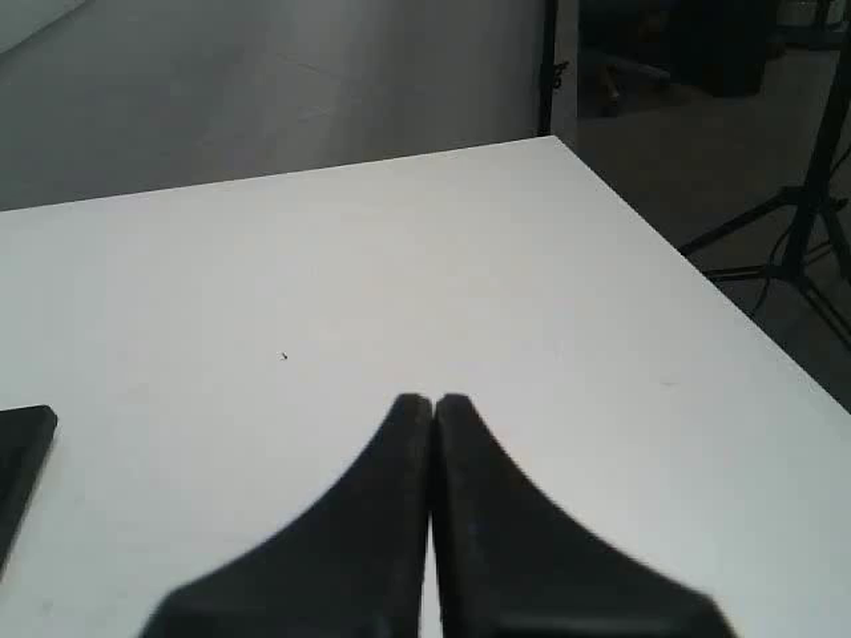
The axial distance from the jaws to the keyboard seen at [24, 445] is 19.6 centimeters.
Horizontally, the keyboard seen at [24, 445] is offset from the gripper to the left.
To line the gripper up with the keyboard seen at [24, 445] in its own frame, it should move 20.7 centimeters left and 12.1 centimeters down.
